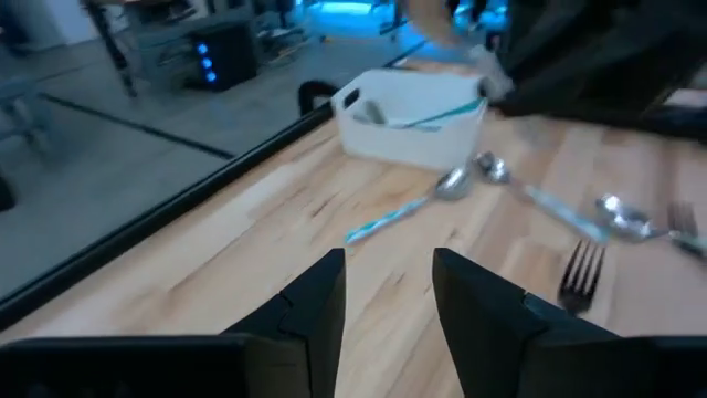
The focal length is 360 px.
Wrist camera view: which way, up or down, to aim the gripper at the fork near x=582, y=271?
down
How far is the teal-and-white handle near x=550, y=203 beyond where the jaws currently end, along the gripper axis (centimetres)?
27.9 centimeters
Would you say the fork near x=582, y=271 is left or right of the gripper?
right
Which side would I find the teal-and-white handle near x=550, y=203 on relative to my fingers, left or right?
right
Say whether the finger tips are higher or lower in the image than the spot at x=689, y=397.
higher
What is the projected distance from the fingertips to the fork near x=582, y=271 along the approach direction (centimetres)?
18.6 centimeters
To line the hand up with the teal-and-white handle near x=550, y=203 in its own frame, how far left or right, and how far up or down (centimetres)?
20.6 centimeters to the right, 8.2 centimeters down
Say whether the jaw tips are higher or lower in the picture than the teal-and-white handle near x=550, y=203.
lower
